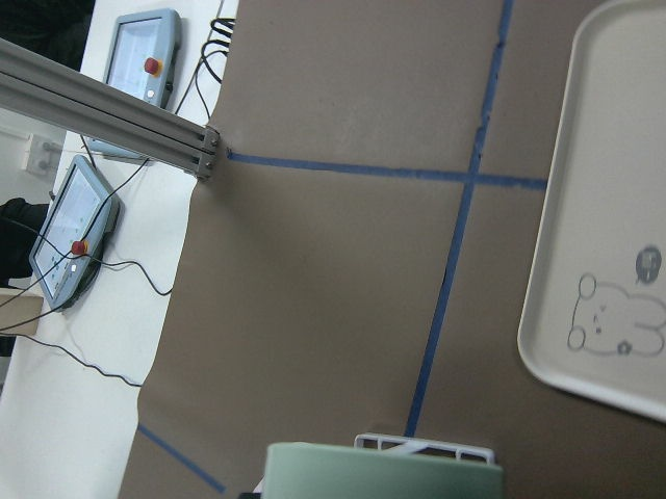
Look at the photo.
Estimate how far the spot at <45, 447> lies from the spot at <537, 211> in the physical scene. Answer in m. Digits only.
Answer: 1.096
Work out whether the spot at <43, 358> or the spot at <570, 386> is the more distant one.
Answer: spot at <43, 358>
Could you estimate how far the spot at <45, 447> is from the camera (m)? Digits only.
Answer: 1.026
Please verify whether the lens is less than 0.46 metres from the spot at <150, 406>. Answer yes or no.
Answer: no
